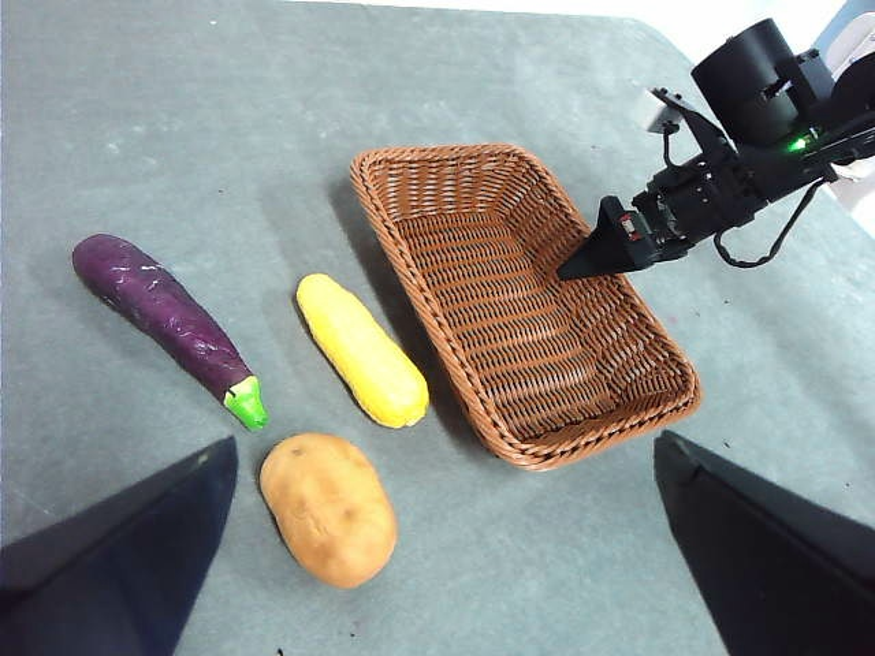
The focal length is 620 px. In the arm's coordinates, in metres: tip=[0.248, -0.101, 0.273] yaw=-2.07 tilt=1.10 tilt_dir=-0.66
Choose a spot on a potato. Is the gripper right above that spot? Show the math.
Potato: at (328, 509)
Going straight down, the gripper lands: below the image
Offset right in the image ≈ -0.003 m
Offset up in the image ≈ 0.078 m
Image right, in the arm's axes = (cos(yaw), sin(yaw)) = (cos(-2.07), sin(-2.07)) = (-0.479, -0.878)
Image up, in the arm's axes = (-sin(yaw), cos(yaw)) = (0.878, -0.479)
Move = offset right × image right + offset up × image up = -0.003 × (-0.479, -0.878) + 0.078 × (0.878, -0.479) = (0.070, -0.035) m
Goal = tip + move = (0.248, -0.101) + (0.070, -0.035) = (0.318, -0.136) m
Distance to move = √(0.070² + (-0.035)²) = 0.078 m
Lined up (within 0.02 m)? 0.078 ≥ 0.02, so no
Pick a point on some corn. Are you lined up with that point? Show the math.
Corn: at (361, 349)
Going straight down, the gripper lands: below the image
Offset right in the image ≈ 0.006 m
Offset up in the image ≈ 0.200 m
Image right, in the arm's axes = (cos(yaw), sin(yaw)) = (cos(-2.07), sin(-2.07)) = (-0.479, -0.878)
Image up, in the arm's axes = (-sin(yaw), cos(yaw)) = (0.878, -0.479)
Move = offset right × image right + offset up × image up = 0.006 × (-0.479, -0.878) + 0.200 × (0.878, -0.479) = (0.173, -0.101) m
Goal = tip + move = (0.248, -0.101) + (0.173, -0.101) = (0.421, -0.202) m
Distance to move = √(0.173² + (-0.101)²) = 0.200 m
Lined up (within 0.02 m)? 0.200 ≥ 0.02, so no
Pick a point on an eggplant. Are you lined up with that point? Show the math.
Eggplant: at (168, 325)
Going straight down, the gripper lands: below the image
Offset right in the image ≈ -0.114 m
Offset up in the image ≈ 0.190 m
Image right, in the arm's axes = (cos(yaw), sin(yaw)) = (cos(-2.07), sin(-2.07)) = (-0.479, -0.878)
Image up, in the arm's axes = (-sin(yaw), cos(yaw)) = (0.878, -0.479)
Move = offset right × image right + offset up × image up = -0.114 × (-0.479, -0.878) + 0.190 × (0.878, -0.479) = (0.221, 0.009) m
Goal = tip + move = (0.248, -0.101) + (0.221, 0.009) = (0.469, -0.092) m
Distance to move = √(0.221² + 0.009²) = 0.221 m
Lined up (within 0.02 m)? 0.221 ≥ 0.02, so no
